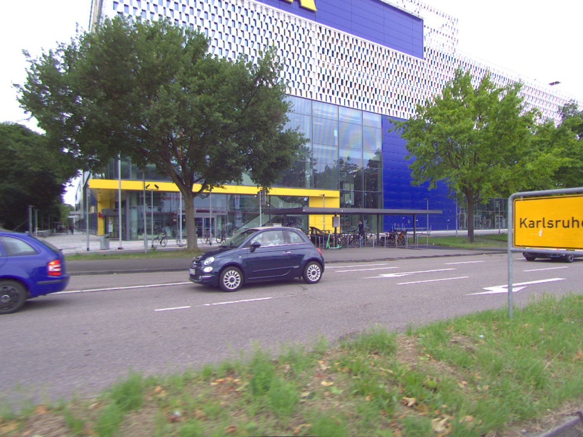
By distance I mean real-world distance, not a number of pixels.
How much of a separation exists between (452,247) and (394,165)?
2712 centimetres

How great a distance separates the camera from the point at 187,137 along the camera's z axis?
20194 millimetres

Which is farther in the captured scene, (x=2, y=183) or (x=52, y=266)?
(x=2, y=183)

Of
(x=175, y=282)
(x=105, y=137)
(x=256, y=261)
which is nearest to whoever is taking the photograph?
(x=256, y=261)

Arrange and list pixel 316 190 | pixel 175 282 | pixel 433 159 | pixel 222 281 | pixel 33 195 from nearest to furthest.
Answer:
pixel 222 281
pixel 175 282
pixel 433 159
pixel 316 190
pixel 33 195

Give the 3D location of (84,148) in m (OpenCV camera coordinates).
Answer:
(-8.55, -2.79, 14.73)

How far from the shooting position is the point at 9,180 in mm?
53759

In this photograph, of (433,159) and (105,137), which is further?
(433,159)

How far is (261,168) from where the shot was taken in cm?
2078

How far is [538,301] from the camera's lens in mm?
5775

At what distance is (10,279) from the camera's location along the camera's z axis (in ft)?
19.8

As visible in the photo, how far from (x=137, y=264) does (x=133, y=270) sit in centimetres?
115

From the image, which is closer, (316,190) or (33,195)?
(316,190)

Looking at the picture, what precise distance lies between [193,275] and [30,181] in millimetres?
61442

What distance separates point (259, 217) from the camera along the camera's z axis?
62.6ft

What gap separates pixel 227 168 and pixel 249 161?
333 cm

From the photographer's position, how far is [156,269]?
12571mm

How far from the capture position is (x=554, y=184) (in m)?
33.5

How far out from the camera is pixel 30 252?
6367 mm

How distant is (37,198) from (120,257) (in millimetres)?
58323

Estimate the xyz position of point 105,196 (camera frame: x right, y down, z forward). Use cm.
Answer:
(-2304, -267, 4411)

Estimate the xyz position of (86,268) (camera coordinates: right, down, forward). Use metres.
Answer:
(-7.01, 1.64, 12.20)

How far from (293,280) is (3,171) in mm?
65613
